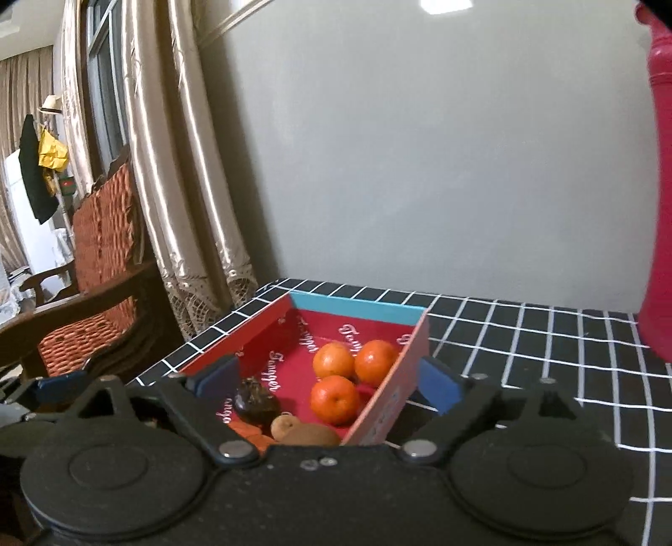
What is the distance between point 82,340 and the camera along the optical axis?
33.36 inches

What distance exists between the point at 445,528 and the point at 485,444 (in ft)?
0.080

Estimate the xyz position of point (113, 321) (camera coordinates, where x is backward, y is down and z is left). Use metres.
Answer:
(-0.968, 0.131, 0.802)

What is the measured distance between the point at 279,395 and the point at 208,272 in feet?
1.356

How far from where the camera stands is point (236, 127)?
1.837ft

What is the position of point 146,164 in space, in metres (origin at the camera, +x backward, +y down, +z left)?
(-0.512, -0.243, 0.359)

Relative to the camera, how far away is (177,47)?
0.425 metres

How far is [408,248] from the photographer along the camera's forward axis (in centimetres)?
45.7

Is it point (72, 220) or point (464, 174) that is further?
point (72, 220)

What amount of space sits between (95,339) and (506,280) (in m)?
1.178

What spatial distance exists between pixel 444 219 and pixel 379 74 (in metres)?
0.226

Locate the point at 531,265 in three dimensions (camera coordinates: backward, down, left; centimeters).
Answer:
(-34.6, -2.8, -26.8)

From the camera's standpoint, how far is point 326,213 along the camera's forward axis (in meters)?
0.524

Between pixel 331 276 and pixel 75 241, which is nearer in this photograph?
pixel 331 276

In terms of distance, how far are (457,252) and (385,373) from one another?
0.775 feet

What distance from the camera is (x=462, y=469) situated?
0.048 m

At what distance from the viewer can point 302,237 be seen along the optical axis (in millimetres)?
586

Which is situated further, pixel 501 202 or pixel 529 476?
pixel 501 202

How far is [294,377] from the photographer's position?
1.024 ft

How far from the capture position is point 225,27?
0.453 metres

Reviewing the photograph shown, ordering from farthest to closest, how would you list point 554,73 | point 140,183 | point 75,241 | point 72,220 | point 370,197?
point 72,220
point 75,241
point 140,183
point 370,197
point 554,73

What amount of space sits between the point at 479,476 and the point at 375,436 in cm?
17.0

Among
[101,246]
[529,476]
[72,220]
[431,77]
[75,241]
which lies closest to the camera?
[529,476]
